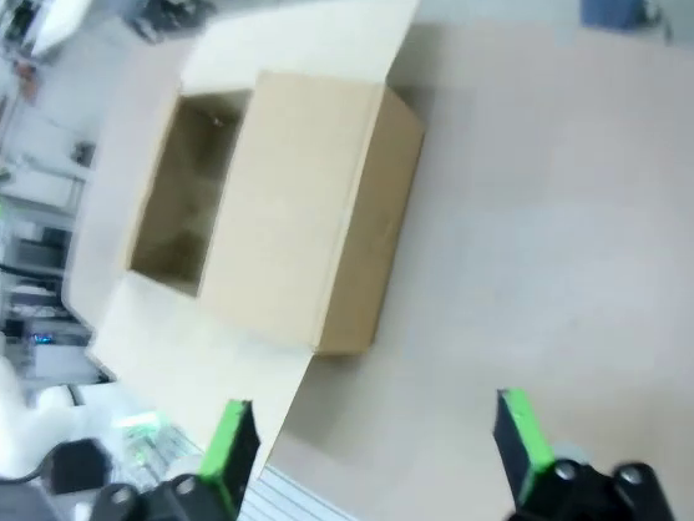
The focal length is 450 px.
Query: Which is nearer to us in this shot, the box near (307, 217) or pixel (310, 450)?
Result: Should be the box near (307, 217).
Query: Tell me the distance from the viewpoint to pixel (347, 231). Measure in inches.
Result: Its depth is about 15.1 inches.
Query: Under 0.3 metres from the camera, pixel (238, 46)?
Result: no
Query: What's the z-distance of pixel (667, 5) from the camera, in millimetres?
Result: Depth: 999 millimetres.
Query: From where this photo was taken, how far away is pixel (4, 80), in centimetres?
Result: Somewhere near 397.6 centimetres.
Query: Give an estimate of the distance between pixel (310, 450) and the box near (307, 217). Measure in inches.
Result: Close to 11.0 inches.
